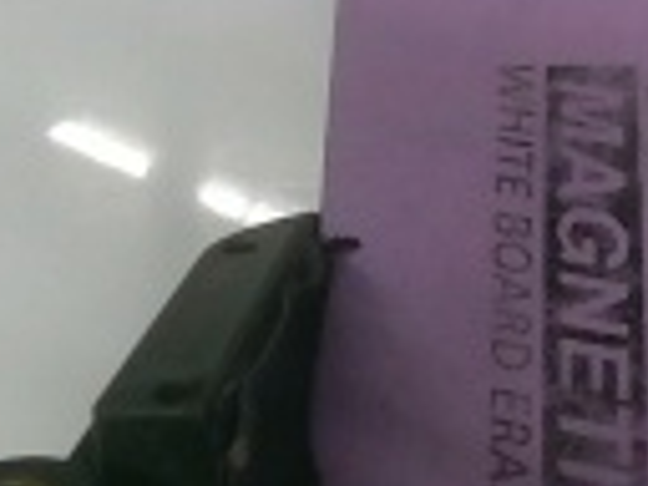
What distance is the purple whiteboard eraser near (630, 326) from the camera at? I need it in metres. Maybe 0.082 metres.
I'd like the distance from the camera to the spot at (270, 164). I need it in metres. I'd estimate 0.181 metres.
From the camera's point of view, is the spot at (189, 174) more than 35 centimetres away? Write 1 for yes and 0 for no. 0
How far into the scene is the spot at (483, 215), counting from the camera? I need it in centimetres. That's 8.8 centimetres.
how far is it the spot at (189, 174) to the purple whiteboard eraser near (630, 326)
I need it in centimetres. About 11.1 centimetres, straight-line.
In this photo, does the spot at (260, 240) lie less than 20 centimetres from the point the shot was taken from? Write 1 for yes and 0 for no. 1
